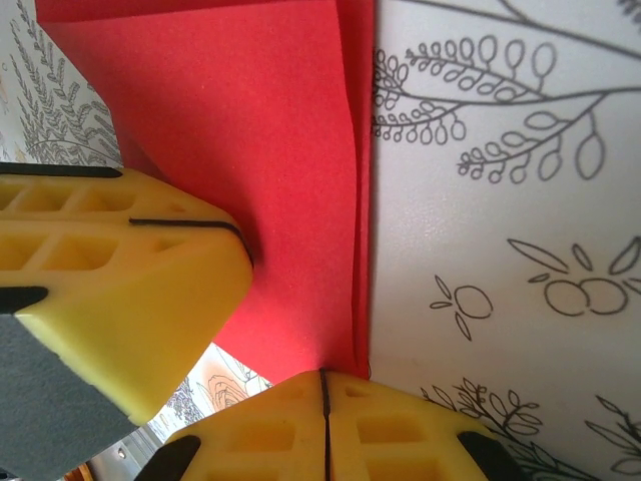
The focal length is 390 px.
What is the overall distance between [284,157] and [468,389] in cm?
5.1

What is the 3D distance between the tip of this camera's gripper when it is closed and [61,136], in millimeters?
144

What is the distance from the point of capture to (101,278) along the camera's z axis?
0.216 ft

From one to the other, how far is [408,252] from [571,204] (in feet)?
0.08

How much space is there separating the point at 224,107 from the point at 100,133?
0.256 ft

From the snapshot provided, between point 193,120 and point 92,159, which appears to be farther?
point 92,159

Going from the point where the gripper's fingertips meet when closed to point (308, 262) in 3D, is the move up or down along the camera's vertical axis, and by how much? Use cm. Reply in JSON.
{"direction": "up", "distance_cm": 3.1}

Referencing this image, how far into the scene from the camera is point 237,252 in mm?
83

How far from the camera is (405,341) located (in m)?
0.07

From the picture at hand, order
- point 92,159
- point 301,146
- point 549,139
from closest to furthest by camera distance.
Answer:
1. point 549,139
2. point 301,146
3. point 92,159

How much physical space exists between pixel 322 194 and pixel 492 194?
2.9cm

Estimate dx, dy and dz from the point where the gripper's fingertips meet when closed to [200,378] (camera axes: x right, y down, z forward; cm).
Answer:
(-4.9, 1.8, 5.7)

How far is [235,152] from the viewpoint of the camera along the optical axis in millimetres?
78

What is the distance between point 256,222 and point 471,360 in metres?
0.05

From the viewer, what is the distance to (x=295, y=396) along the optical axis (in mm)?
77

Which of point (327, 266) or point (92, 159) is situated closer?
point (327, 266)

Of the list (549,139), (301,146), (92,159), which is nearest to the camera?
(549,139)

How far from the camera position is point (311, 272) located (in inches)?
3.08

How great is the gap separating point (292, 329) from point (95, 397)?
41 mm

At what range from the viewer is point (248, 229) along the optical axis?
0.09m

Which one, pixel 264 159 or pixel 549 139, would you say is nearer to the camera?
pixel 549 139

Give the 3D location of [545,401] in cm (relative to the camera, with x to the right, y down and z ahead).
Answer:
(3.3, 2.4, 5.7)

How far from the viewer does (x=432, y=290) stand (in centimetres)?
6.3

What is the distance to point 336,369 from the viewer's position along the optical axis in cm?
8.6

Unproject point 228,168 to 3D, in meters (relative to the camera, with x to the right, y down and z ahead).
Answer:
(-0.020, -0.015, 0.081)

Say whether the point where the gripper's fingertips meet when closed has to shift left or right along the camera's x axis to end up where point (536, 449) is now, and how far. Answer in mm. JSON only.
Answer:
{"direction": "right", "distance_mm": 33}

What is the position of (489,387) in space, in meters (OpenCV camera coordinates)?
(0.027, 0.024, 0.063)
